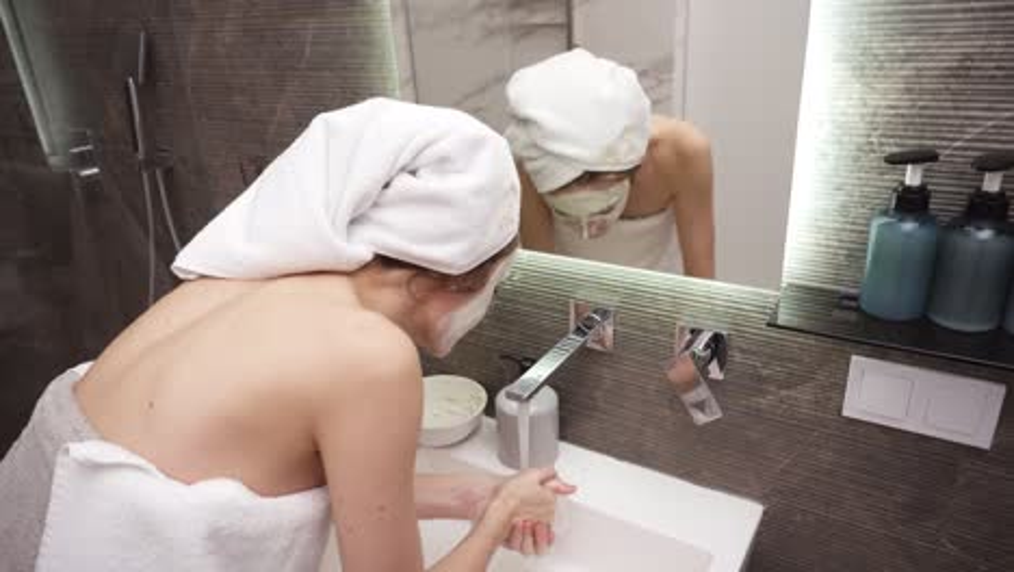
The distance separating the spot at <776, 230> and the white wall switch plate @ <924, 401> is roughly 9.4 inches.
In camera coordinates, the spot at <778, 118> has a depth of 36.9 inches.
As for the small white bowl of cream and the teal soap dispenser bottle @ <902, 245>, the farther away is the small white bowl of cream.
